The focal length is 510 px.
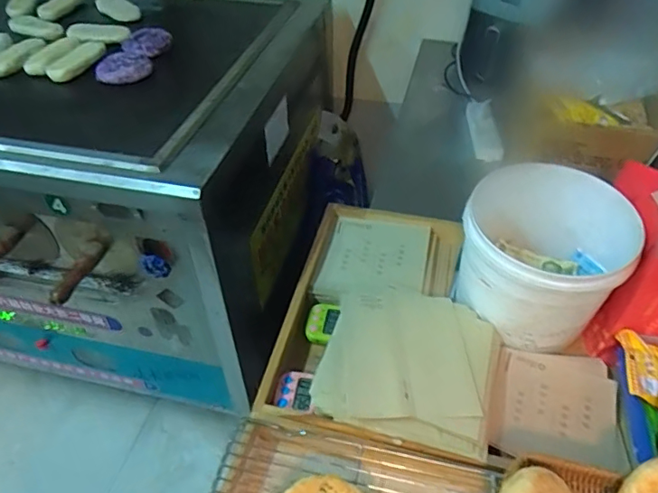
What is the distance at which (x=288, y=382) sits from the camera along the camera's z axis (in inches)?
26.35

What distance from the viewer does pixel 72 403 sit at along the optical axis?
4.817ft

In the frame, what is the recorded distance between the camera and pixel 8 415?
4.982ft

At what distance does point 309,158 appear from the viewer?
140.2 cm

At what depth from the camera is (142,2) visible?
4.901 ft

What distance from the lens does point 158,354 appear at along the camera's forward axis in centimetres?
122.0

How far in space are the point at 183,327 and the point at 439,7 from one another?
1.120m

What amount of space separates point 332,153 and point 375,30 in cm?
39.5

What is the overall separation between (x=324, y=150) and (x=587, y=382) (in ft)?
3.095

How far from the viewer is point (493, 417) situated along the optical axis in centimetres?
62.6

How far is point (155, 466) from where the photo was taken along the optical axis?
140.8cm

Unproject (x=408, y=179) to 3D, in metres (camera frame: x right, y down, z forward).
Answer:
(0.171, -0.146, 1.096)

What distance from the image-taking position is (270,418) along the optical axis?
2.012 ft

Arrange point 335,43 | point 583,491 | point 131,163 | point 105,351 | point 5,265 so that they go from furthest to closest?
point 335,43
point 105,351
point 5,265
point 131,163
point 583,491

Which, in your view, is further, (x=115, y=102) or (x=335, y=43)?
(x=335, y=43)

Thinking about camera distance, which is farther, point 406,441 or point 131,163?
point 131,163

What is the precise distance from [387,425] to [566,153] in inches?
21.31

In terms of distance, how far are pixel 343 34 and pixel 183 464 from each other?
129.6 centimetres

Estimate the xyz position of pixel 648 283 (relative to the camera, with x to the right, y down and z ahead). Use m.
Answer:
(0.384, 0.045, 0.608)

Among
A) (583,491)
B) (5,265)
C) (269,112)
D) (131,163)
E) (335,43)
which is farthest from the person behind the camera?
(335,43)

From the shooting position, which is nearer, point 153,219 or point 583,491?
point 583,491

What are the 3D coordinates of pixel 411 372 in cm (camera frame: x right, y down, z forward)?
(10.8, 16.5, 66.2)

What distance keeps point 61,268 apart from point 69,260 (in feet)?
0.136
